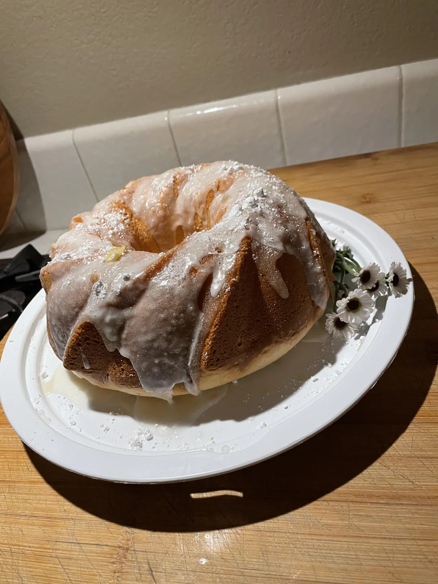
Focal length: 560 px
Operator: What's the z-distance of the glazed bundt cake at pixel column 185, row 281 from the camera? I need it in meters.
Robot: Estimated at 0.450 m.
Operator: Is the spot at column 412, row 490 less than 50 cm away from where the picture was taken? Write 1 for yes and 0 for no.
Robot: 1
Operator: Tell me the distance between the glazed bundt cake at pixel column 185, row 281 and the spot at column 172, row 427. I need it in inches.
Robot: That's roughly 4.8 in.
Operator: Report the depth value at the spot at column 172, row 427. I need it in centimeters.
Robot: 46.4 cm from the camera.
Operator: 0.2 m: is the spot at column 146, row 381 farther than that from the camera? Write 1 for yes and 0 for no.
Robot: 1
